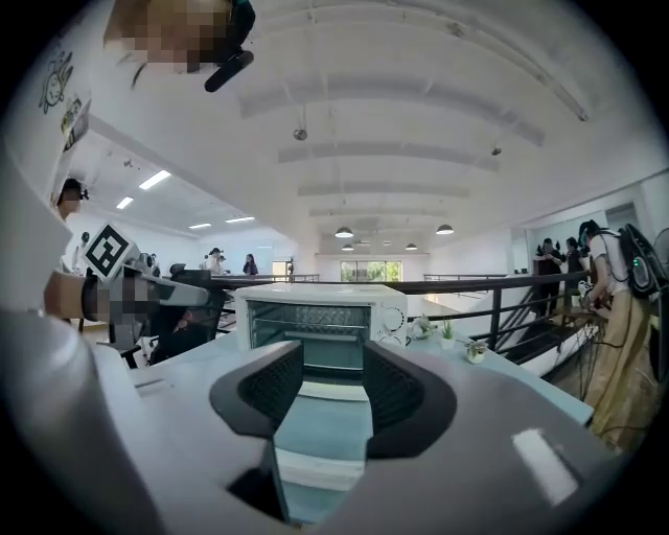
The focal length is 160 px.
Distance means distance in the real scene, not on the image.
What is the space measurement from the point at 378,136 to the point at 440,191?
8.263 ft

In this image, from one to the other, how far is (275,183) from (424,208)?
15.128ft

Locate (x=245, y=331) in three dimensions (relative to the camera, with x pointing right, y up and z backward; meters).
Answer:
(-0.233, -0.179, -0.362)

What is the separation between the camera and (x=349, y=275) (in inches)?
230.13

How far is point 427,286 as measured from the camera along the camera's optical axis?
33.83 inches

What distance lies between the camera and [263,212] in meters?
3.144

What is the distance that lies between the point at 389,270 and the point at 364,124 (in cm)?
468.2

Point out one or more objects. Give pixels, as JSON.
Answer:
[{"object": "black railing", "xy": [502, 282]}]

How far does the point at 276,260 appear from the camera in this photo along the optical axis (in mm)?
5217

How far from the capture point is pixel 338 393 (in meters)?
0.319

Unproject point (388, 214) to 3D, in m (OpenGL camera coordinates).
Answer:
(1.816, 1.645, -5.022)

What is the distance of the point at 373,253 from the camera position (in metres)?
5.815

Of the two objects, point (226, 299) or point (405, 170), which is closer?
point (226, 299)

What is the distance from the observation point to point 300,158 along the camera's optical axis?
310.4 centimetres

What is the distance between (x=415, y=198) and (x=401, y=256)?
2.222 m

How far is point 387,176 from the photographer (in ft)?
11.887

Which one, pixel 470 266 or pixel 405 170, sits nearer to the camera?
pixel 405 170

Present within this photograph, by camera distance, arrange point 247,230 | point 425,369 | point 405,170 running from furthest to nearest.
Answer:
1. point 247,230
2. point 405,170
3. point 425,369
